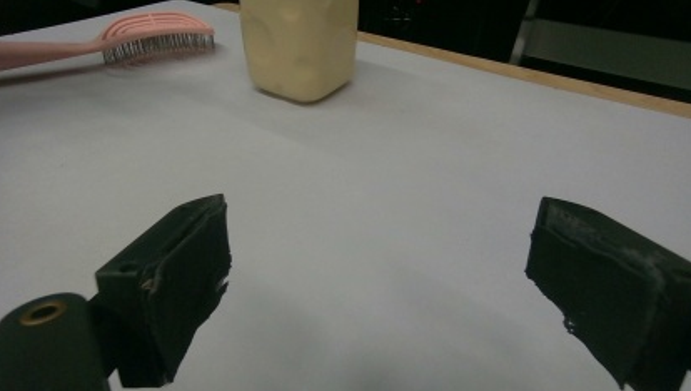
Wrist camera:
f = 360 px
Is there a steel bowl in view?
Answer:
No
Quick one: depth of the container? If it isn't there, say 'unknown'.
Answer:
283 millimeters from the camera.
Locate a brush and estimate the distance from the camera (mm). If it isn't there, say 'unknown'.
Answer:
(156,35), 382 millimeters
